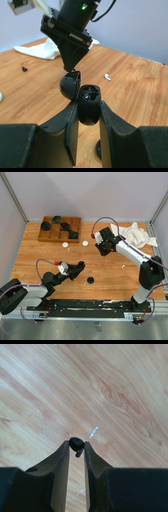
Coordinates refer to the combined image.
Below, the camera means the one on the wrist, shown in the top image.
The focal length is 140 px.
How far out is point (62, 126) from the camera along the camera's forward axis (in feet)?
0.25

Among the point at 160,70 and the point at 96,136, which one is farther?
the point at 160,70

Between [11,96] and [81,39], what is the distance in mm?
265

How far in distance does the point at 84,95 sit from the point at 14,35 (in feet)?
2.22

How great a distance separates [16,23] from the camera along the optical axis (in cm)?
64.7

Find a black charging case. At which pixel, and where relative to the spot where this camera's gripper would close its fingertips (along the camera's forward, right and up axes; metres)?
[89, 109], offset (-0.035, -0.002, -0.001)

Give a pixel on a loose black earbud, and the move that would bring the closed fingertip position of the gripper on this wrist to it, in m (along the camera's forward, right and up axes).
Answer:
[24, 69], offset (0.345, -0.217, 0.073)

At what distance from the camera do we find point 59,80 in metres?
0.47

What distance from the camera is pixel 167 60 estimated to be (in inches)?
26.58

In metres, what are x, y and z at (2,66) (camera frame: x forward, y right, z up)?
(0.514, -0.301, 0.064)

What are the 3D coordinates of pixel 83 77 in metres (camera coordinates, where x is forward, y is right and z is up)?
(0.485, 0.000, 0.021)

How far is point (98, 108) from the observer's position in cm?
11.6

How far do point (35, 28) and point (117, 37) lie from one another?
1.483ft

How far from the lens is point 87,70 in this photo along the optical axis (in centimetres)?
52.5

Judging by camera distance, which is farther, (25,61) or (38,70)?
(25,61)

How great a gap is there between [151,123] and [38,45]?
59.3 cm

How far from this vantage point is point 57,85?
44.3 cm

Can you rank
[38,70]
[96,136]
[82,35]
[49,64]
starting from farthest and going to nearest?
[49,64] > [38,70] > [96,136] > [82,35]

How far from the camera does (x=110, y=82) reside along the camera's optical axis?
0.47 m
